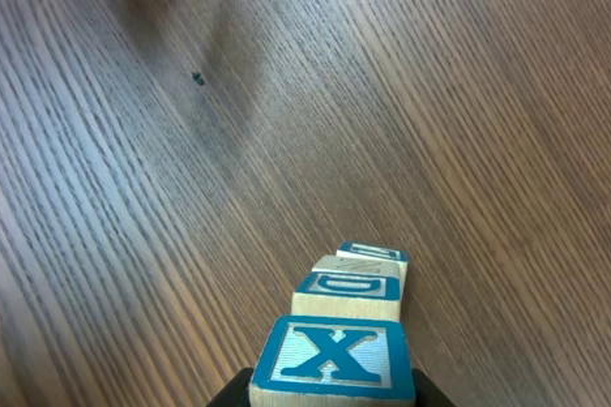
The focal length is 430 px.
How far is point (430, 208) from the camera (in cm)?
19.7
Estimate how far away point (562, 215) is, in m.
0.189
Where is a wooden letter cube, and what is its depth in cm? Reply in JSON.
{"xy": [332, 390], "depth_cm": 7.8}
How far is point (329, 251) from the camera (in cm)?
20.6
